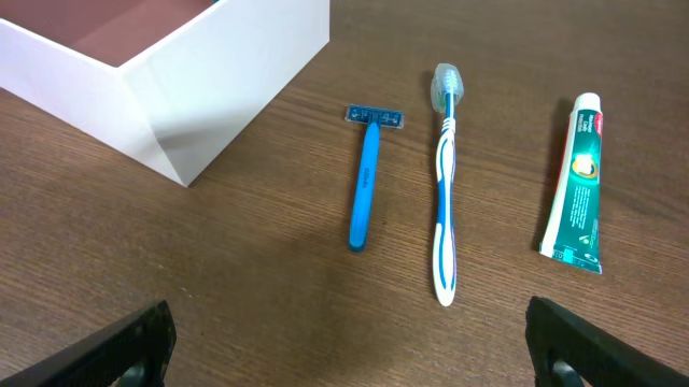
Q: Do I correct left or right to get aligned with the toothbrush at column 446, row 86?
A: right
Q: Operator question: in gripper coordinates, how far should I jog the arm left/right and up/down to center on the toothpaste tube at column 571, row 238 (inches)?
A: 5.4 to the right, 1.6 down
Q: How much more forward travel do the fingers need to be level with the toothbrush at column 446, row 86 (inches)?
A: 7.9
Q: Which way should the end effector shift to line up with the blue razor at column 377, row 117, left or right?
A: right
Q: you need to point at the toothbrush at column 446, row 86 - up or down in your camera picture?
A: up
